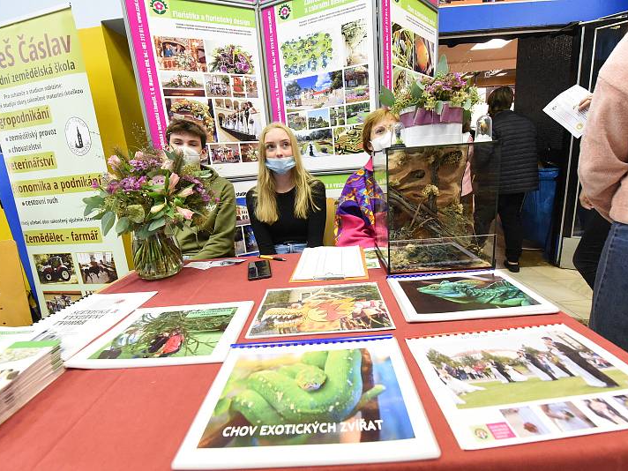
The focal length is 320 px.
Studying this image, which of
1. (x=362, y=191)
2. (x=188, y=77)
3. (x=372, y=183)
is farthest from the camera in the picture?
(x=188, y=77)

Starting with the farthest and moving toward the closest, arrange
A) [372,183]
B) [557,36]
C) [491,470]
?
[557,36]
[372,183]
[491,470]

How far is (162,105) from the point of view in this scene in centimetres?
232

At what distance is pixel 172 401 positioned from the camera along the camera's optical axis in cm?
57

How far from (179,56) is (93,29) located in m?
0.74

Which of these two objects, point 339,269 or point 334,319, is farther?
point 339,269

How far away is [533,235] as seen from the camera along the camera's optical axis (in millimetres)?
3545

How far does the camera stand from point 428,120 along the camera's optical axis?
3.24 feet

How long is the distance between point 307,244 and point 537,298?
1369 mm

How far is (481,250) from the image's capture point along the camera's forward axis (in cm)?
107

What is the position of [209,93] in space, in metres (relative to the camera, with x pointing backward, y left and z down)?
(-2.41, 0.77, -1.06)

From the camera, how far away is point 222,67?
2.39m

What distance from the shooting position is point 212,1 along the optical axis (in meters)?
2.27

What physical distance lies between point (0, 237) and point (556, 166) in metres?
5.62

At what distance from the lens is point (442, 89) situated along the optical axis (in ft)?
3.18

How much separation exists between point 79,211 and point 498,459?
2.89 m

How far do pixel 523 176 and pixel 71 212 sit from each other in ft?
12.8

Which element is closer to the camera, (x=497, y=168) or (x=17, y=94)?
(x=497, y=168)

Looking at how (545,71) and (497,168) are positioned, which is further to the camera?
(545,71)

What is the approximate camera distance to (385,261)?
1145mm

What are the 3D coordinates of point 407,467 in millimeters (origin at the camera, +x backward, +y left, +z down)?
(-415, -122, 303)

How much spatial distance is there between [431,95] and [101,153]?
7.57ft

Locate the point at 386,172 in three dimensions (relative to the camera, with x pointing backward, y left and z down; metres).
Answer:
(-1.05, -0.24, -0.21)
